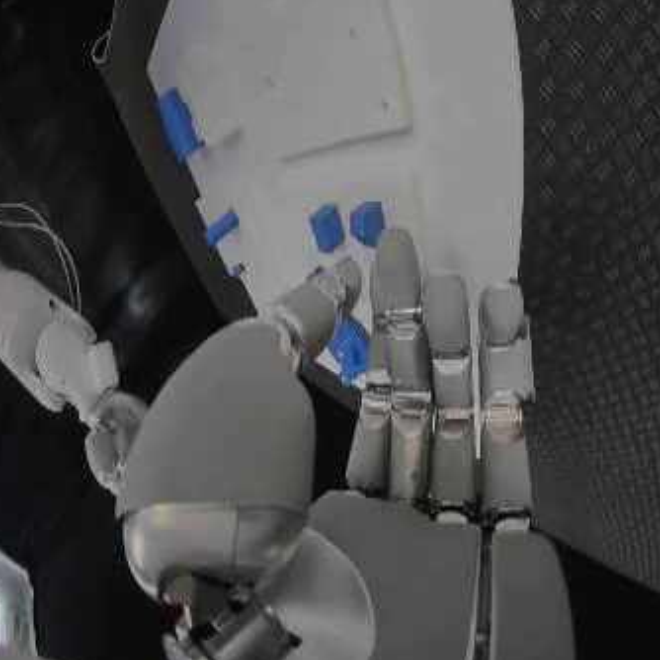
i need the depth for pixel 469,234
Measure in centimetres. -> About 12.2 centimetres.
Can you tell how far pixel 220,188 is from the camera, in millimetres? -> About 277 millimetres.
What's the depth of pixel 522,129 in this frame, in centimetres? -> About 8.0 centimetres.
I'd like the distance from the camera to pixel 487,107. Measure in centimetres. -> About 8.5 centimetres.
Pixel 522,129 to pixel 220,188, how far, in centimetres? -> About 29.0 centimetres.
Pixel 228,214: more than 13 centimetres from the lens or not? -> Yes.
